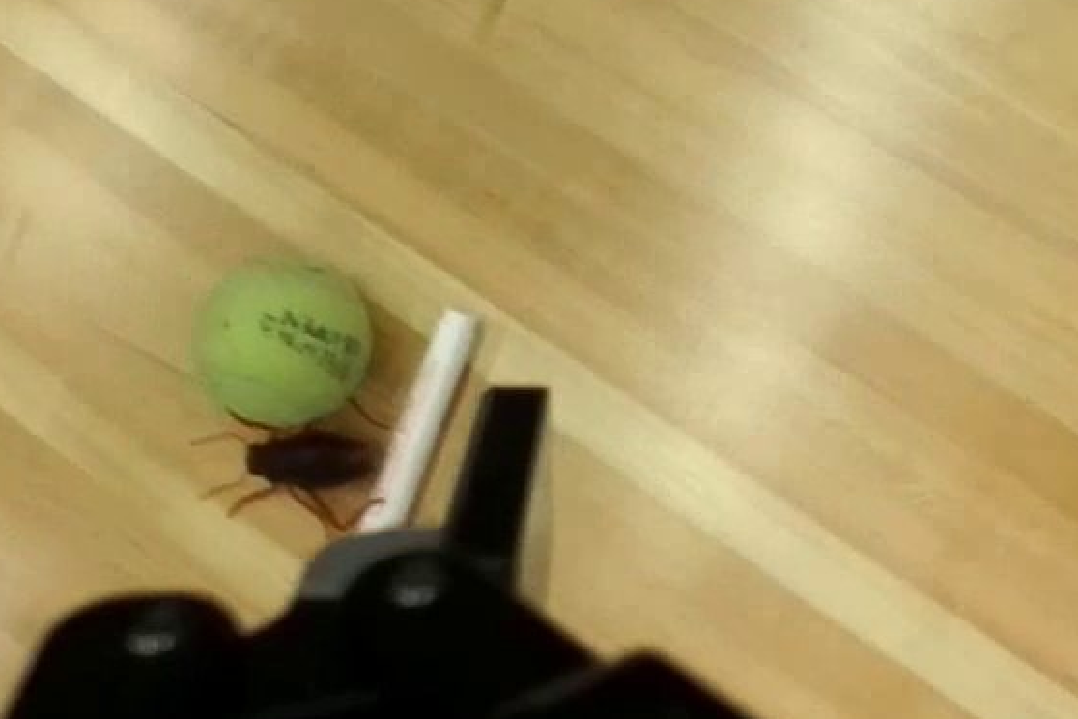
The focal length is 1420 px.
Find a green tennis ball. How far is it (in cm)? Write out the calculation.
Location: (286, 341)
Edge pixels: (194, 345), (369, 345)
Apparent size = 369 - 194 = 175 px
True size ≈ 6.2 cm
Distance from the camera = focal length * true size / apparent size = 1420 * 6.2 / 175 = 50.3 cm
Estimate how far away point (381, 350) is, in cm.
56.4
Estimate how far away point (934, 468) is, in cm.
51.1
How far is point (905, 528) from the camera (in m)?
0.513
